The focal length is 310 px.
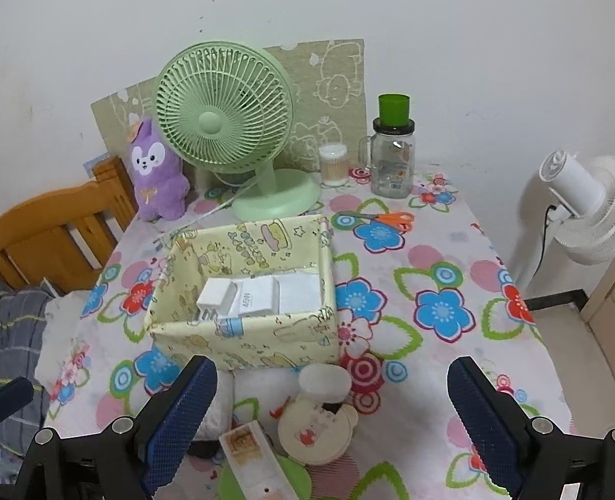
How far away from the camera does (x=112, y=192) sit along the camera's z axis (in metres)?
0.638

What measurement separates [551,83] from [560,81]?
0.031 m

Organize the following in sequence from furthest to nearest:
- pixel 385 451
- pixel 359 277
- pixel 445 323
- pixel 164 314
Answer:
pixel 359 277, pixel 445 323, pixel 164 314, pixel 385 451

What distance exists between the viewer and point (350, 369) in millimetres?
326

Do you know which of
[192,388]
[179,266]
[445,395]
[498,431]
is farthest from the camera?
[179,266]

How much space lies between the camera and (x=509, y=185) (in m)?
0.690

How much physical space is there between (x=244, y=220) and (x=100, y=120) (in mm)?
442

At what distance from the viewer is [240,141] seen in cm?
41.0

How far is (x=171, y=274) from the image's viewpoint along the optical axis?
35.2 cm

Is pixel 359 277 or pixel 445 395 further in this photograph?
pixel 359 277

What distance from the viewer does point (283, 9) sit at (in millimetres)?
450

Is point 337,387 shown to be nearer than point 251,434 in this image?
No

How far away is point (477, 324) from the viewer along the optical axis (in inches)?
13.34

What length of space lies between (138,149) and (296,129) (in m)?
0.334

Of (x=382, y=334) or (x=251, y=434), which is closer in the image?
(x=251, y=434)

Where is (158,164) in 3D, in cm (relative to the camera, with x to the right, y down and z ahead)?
(-29.7, -17.4, 55.7)

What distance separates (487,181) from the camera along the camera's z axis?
68.6cm

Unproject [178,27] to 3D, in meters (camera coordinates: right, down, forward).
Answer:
(-0.257, -0.432, 0.453)

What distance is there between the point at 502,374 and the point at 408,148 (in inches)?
14.95

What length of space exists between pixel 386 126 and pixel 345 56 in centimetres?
18.1

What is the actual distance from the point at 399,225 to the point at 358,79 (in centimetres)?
30.6

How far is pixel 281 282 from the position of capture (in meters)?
0.423

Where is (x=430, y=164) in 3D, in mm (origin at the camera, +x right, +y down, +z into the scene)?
(272, -196, 646)
